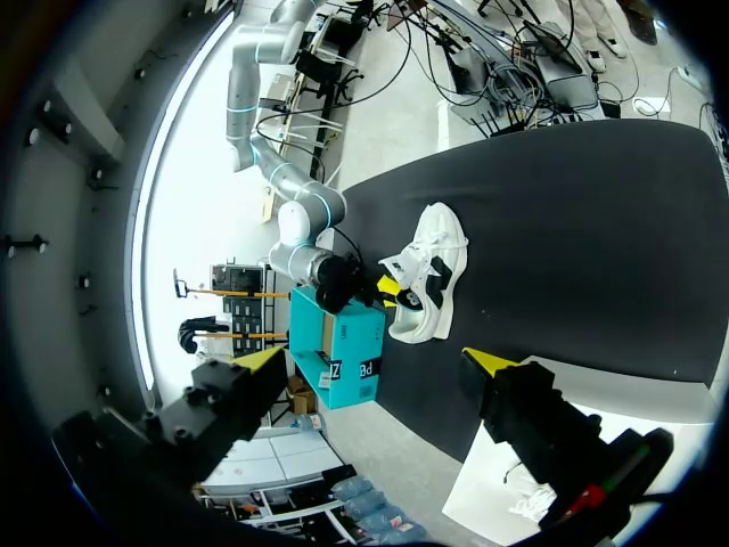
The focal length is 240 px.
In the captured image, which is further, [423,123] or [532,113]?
[423,123]

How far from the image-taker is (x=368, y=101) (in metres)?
2.318

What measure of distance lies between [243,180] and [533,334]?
3474 mm

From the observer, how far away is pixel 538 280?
1.062 ft

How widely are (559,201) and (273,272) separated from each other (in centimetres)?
336.3

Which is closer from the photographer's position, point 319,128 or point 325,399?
point 325,399

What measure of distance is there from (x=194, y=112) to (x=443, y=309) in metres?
3.967

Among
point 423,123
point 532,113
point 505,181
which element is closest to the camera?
point 505,181

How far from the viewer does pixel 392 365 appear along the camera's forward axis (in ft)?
2.021

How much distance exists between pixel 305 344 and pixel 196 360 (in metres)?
3.078

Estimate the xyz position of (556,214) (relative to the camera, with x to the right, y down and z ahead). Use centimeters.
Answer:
(30.1, -8.6, 29.6)

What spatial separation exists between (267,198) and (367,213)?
2653 mm

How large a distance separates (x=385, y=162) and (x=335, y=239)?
1361mm

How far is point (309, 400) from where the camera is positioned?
292.5 centimetres

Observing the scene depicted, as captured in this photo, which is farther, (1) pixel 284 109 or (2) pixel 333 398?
(1) pixel 284 109

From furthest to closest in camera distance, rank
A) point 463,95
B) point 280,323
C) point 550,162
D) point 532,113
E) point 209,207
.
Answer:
point 280,323
point 209,207
point 463,95
point 532,113
point 550,162

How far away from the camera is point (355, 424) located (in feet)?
7.065

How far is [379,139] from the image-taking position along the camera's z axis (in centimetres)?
209.9

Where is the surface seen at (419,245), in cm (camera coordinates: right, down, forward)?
(9.2, -4.1, 43.7)

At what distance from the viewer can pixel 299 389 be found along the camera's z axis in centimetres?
299.1

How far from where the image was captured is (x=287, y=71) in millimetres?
2839

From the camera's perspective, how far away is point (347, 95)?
2800 mm

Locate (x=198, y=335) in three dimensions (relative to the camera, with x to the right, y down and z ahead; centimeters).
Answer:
(-194.5, 77.0, 213.7)
